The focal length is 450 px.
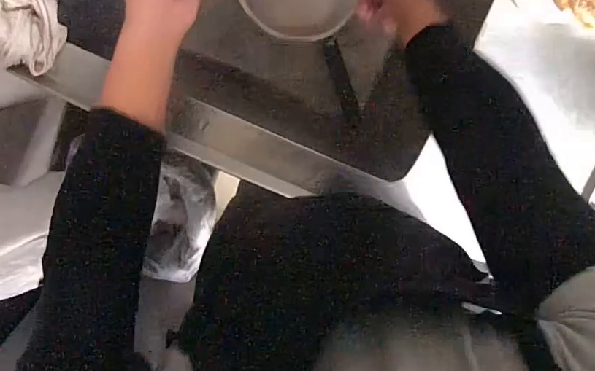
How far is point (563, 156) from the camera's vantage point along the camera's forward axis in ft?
1.86

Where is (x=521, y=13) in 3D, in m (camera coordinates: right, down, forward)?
(0.298, -0.224, 0.513)

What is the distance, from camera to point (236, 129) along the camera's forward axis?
56.1 cm

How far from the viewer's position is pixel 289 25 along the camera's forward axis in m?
0.77

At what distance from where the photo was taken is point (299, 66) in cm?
79.1

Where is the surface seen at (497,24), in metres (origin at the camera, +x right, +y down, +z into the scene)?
(0.259, -0.204, 0.515)

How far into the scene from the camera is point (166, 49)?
0.39m

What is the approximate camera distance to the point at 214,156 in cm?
56.8

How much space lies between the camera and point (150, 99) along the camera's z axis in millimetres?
387

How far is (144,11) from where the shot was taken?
14.56 inches

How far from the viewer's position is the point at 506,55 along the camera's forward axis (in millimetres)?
528
